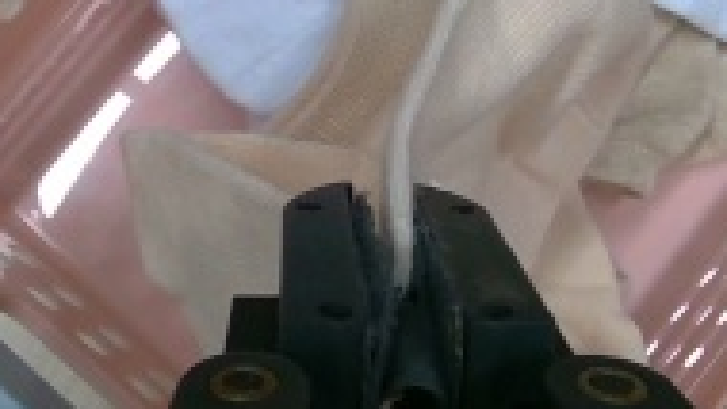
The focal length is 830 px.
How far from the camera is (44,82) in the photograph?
0.725 feet

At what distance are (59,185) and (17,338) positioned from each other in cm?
7.6

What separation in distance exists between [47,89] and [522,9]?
13.8cm

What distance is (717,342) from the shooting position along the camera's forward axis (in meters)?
0.214

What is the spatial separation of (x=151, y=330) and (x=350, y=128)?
0.085 m

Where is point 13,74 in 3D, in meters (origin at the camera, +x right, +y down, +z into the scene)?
(-0.094, -0.035, 0.217)

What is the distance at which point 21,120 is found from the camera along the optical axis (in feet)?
0.722

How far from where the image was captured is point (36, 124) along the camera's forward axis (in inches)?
8.69

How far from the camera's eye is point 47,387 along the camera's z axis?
143 millimetres

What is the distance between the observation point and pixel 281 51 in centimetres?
18.2

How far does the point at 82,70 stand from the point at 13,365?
0.347 ft

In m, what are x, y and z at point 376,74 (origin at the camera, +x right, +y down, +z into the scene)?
(0.002, -0.026, 0.168)

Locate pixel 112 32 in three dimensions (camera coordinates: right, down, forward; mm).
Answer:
(-69, -47, 224)

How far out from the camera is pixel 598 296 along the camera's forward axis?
183 millimetres

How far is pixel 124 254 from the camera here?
0.217 metres

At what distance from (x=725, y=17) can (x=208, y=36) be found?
0.125 m

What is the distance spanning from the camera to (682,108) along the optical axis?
0.678ft
